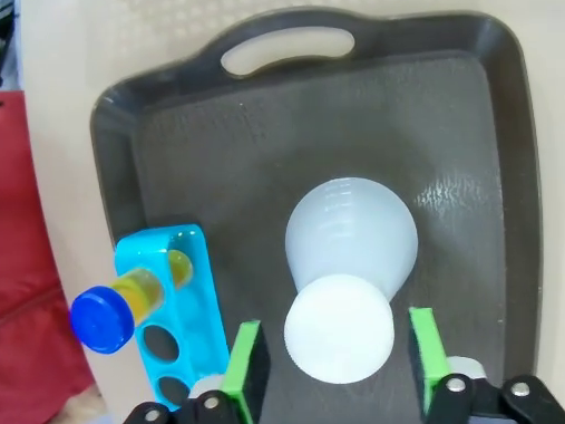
1. How far back from the lens is point x=308, y=69?
24.9 cm
2. Locate a black tray and estimate the distance from the camera (cm). Not visible? Then just say 'not visible'.
x=465, y=175, 24.2 cm
3. Point to the blue rack, then give the depth in cm. Not visible? Then just say 'not visible'.
x=181, y=310, 24.3 cm
